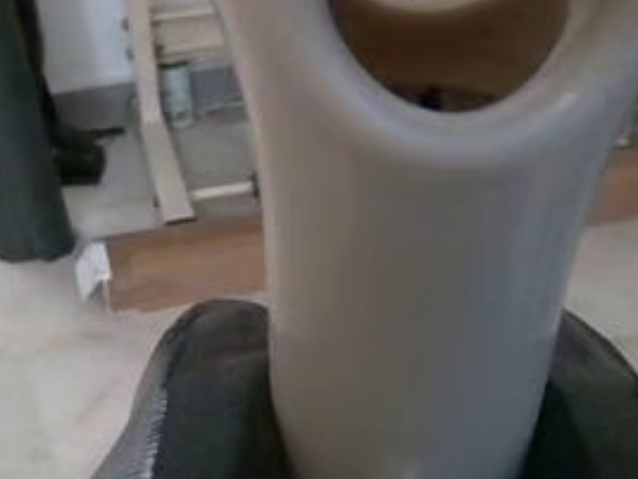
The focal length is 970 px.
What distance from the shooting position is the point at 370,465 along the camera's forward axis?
68 mm

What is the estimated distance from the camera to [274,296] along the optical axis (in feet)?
0.221

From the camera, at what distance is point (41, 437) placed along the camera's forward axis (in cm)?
114.0

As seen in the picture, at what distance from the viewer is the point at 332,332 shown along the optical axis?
63 mm

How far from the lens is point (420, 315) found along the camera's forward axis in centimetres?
6.1

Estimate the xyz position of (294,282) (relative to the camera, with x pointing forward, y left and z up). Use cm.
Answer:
(6.4, 0.2, -0.3)

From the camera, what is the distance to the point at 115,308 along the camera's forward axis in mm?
1324

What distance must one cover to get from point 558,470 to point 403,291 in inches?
0.88

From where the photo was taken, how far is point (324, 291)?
0.062 metres

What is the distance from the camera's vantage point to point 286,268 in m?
0.064

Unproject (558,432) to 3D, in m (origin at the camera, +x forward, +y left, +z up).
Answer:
(0.074, -0.019, -0.015)

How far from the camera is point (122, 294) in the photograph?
4.305 ft

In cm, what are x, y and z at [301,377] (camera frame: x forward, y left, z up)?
(6.8, 0.1, -1.0)
